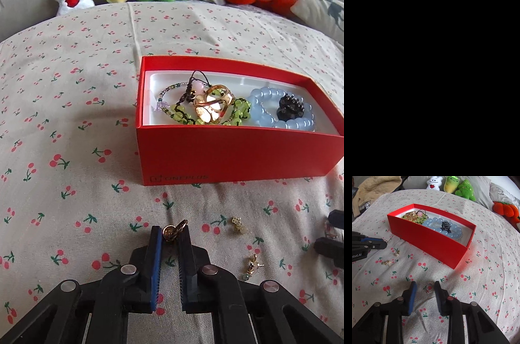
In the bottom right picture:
Input: how far apart pixel (407,216) and the small silver-pink earring located at (429,288)
Output: Between pixel (407,216) and the small silver-pink earring located at (429,288), the distance is 15.0 cm.
Input: how far apart pixel (394,298) and pixel (475,216)
Output: Between pixel (394,298) and pixel (475,216), the distance is 40.2 cm.
Input: how far apart pixel (420,325) and pixel (472,294)
Output: Between pixel (420,325) and pixel (472,294), the distance is 9.4 cm.
Input: how far apart pixel (384,228) and pixel (489,232)
Output: Between pixel (384,228) and pixel (489,232), the distance is 36.3 cm.
Input: distance from camera to the small silver-pink earring located at (429,288)?
Output: The small silver-pink earring located at (429,288) has a depth from the camera of 11.9 cm.
Input: Quick one: depth of pixel (384,228)?
Output: From the lens, pixel (384,228) is about 18.2 cm away.
Input: How far is pixel (407,216) from where the picture was taken?
Output: Pixel (407,216) sits 14.7 cm from the camera.
Input: Give me the depth of pixel (475,216).
Output: From the look of it, pixel (475,216) is 28.9 cm from the camera.
